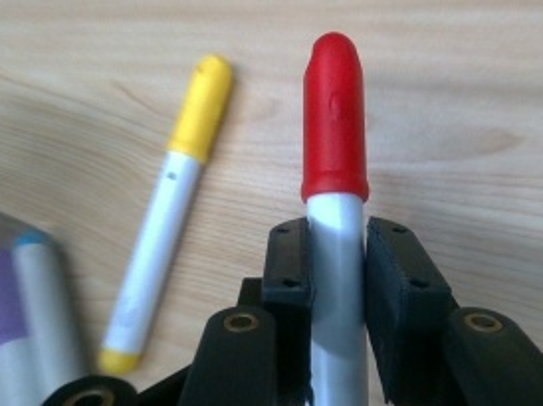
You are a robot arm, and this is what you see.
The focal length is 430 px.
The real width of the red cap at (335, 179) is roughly 16 millimetres.
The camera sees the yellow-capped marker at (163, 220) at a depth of 170 millimetres.
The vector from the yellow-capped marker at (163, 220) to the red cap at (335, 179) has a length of 93 millimetres.
